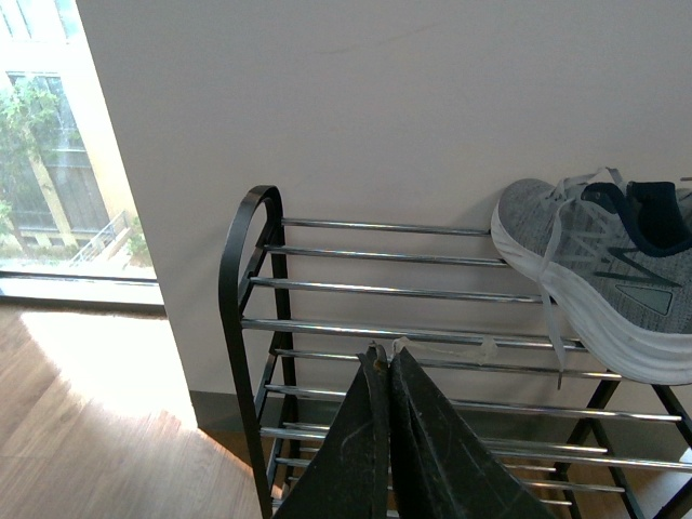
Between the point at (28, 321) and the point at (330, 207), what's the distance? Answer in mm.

approx. 1021 mm

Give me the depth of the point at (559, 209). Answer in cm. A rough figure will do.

approx. 34 cm

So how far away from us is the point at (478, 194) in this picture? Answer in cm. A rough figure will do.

approx. 47 cm

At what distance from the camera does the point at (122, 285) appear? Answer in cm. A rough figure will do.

approx. 120 cm

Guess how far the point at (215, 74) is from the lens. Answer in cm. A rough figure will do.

approx. 42 cm

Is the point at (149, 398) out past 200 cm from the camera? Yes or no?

no

